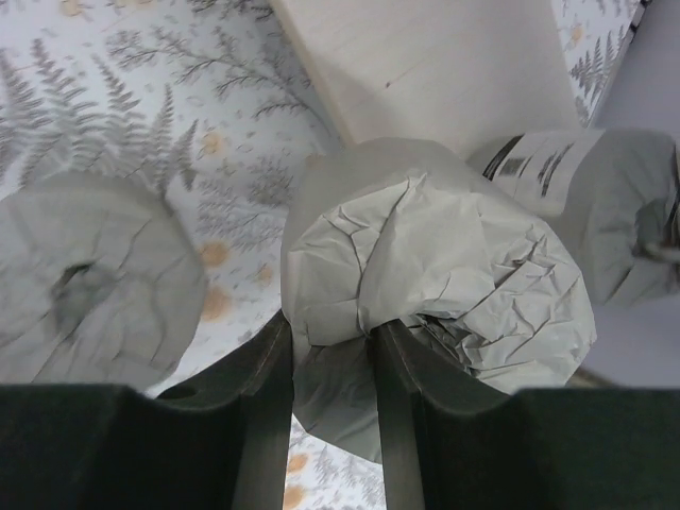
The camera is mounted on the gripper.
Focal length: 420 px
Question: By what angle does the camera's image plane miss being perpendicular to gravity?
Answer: 29 degrees

